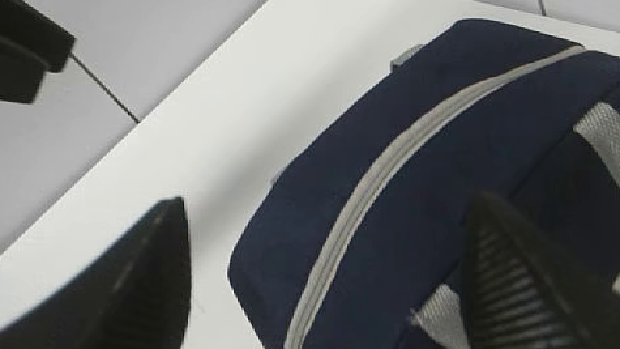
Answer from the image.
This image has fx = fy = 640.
### How big is the gap between the gripper tips and the lunch bag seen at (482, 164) (inches)? Round it.
around 7 inches

